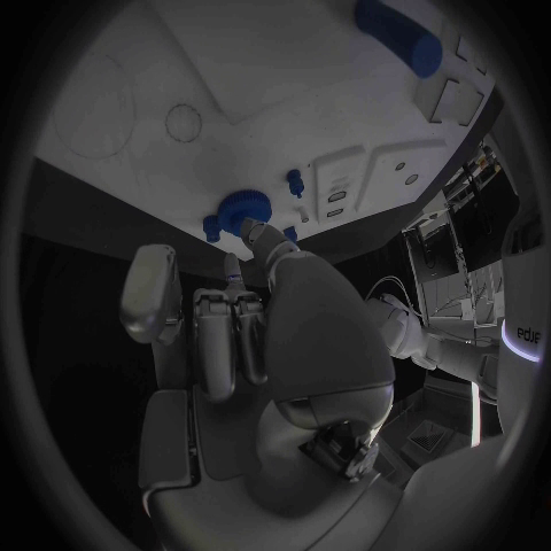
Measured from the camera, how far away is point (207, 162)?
10.1cm

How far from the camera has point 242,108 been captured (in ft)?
0.207

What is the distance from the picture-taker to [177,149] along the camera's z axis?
82mm

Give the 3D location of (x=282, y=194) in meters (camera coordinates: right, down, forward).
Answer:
(0.012, -0.072, 0.163)

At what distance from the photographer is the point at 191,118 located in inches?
2.67

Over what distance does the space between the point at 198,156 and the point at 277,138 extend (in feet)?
0.198

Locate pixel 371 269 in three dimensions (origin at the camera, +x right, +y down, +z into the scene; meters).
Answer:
(0.927, -0.042, 1.265)

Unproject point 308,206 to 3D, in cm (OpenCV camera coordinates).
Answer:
(4.8, -7.4, 19.5)

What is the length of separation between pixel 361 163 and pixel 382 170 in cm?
3.9

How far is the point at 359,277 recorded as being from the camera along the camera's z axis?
50.46 inches

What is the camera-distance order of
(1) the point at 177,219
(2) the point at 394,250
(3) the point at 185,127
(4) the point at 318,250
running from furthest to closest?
(2) the point at 394,250 → (4) the point at 318,250 → (1) the point at 177,219 → (3) the point at 185,127

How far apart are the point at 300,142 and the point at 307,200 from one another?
80 mm

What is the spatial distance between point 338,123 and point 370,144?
0.153 ft

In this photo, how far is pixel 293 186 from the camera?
0.133m

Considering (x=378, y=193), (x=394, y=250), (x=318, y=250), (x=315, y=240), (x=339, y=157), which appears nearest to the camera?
(x=339, y=157)

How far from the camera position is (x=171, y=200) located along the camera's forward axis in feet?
0.396

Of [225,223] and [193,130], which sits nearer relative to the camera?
[193,130]

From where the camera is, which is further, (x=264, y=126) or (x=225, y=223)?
(x=225, y=223)

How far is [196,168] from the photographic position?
0.335ft

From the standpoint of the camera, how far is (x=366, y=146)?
11.2cm

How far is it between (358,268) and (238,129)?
4.841 ft

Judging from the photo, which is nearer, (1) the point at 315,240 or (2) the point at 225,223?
(2) the point at 225,223

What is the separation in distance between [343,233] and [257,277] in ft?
0.945
